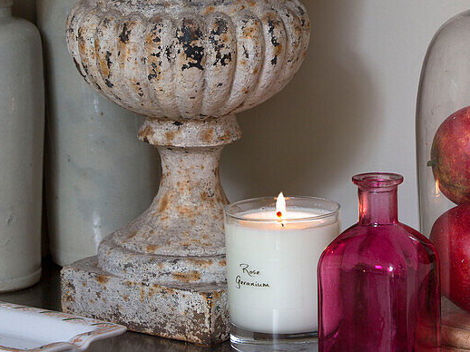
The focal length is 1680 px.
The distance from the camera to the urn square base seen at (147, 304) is 1.160 metres.
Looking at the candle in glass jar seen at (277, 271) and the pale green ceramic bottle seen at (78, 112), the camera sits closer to the candle in glass jar.
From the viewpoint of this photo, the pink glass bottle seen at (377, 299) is 1.041 metres away.
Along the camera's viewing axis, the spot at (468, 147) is 1.089 metres out.
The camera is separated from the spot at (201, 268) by 1.158 metres.
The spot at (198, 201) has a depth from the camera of 1.201 metres.
